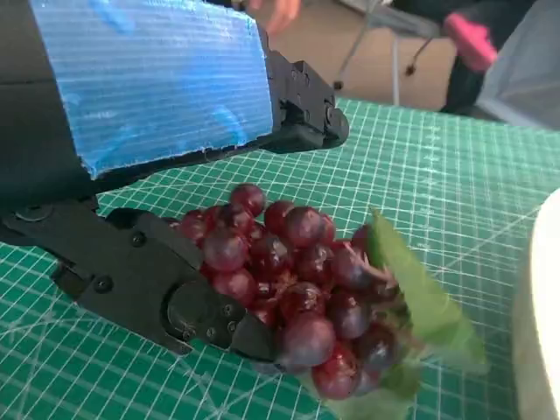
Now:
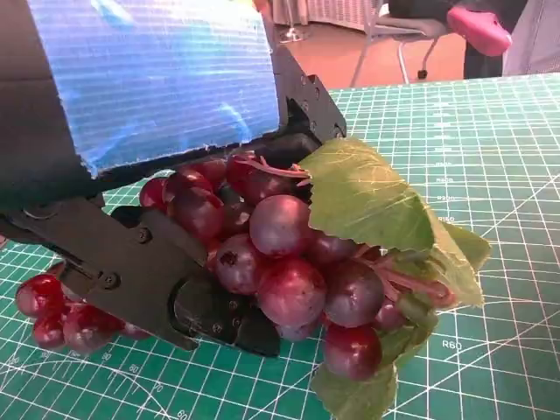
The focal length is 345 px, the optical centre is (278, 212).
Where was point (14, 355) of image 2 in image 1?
[50, 310]
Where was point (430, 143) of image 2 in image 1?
[419, 174]
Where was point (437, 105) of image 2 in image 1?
[430, 137]
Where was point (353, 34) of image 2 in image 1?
[352, 15]
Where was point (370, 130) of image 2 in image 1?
[370, 149]
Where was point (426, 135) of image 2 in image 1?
[417, 165]
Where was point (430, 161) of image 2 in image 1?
[418, 191]
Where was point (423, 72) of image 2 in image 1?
[412, 68]
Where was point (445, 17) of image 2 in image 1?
[443, 22]
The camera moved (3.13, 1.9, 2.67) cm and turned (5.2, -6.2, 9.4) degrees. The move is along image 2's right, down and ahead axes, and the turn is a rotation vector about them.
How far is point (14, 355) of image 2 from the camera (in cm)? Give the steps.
In image 1: (50, 310)
Lens distortion: small
With the camera's turn undone = (50, 310) rotated by (-5.2, 6.2, -9.4) degrees = (114, 370)
Shift in x = 114 - 14 = 100 px
Pixels from centre = 114 - 278 = -164 px
Depth = (focal length × move right - pixels from centre × move ahead) / shift = (345 × 3.13 - (-164) × 2.67) / 100 = (1079.85 - (-437.88)) / 100 = 1517.73 / 100 = 15.2 cm
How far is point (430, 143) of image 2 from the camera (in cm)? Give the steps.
In image 1: (419, 174)
Lens distortion: small
With the camera's turn undone = (419, 174) rotated by (-5.2, 6.2, -9.4) degrees = (457, 178)
Shift in y = 178 - 143 = 35 px
Pixels from centre = 178 - 212 = -34 px
Depth = (focal length × move down - pixels from centre × move ahead) / shift = (345 × 1.9 - (-34) × 2.67) / 35 = (655.5 - (-90.78)) / 35 = 746.28 / 35 = 21.3 cm
